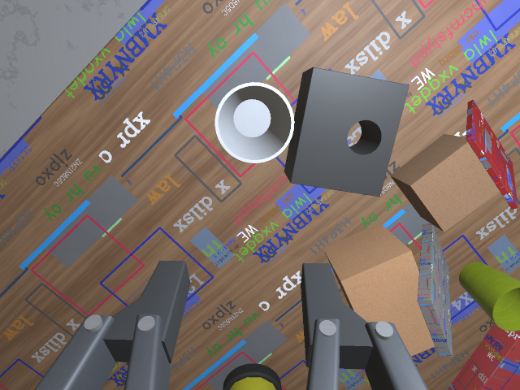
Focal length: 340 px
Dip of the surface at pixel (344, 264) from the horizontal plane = 90 deg
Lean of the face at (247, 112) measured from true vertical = 90 deg
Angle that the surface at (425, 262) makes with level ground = 90 deg
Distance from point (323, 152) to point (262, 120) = 9 centimeters
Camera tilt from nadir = 15 deg
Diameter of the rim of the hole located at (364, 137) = 4 centimeters
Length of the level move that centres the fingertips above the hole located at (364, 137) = 13 centimeters
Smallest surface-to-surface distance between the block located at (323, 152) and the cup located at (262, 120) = 2 centimeters
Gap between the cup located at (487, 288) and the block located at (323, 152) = 19 centimeters
